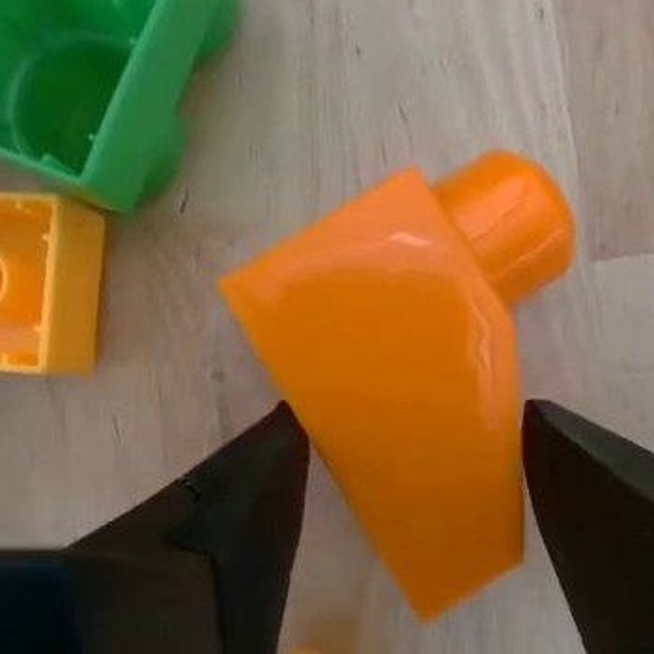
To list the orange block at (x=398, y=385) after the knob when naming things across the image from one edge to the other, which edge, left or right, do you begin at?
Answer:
Right.
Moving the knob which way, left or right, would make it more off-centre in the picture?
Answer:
Right.
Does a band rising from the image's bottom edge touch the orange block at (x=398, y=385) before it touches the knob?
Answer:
Yes.
